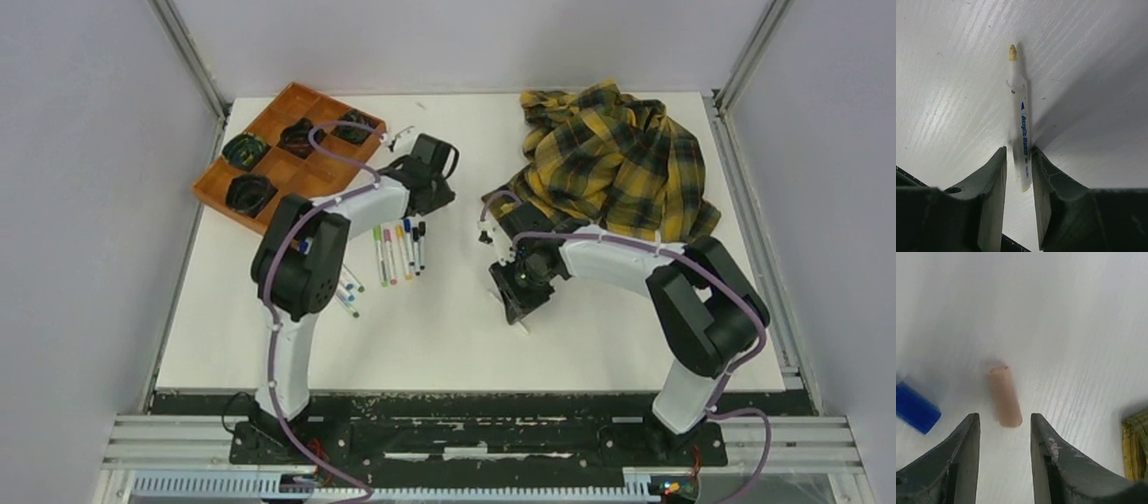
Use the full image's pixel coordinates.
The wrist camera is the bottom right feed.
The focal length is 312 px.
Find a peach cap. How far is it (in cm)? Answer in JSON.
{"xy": [1004, 395], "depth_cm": 15.7}
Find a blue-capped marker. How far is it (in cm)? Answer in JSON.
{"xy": [905, 406], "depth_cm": 13.9}
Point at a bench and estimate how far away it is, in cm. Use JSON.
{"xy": [1084, 285], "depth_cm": 16.6}
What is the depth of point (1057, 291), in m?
0.16
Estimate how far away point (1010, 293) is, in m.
0.15
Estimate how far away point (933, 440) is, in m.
0.15
